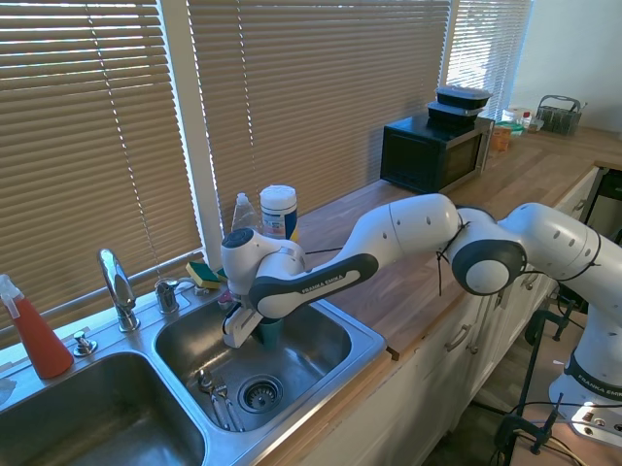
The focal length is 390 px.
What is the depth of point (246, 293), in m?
0.860
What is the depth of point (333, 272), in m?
0.720
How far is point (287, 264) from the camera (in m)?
0.793
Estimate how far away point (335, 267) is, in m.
0.719
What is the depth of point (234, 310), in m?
0.872
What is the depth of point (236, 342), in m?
0.887
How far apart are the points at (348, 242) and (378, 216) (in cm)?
7.4
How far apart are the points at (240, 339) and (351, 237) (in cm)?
36.9
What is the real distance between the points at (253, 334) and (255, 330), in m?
0.033
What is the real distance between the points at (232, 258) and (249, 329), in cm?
21.3
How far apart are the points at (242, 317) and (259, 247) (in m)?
0.184
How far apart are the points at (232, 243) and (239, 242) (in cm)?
1.5
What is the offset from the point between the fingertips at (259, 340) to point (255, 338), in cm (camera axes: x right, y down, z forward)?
-1.0, -1.0, -1.7
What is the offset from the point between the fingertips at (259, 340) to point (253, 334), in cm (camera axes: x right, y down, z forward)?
-1.3, -2.4, -3.2
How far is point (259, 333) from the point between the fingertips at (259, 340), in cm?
4.7
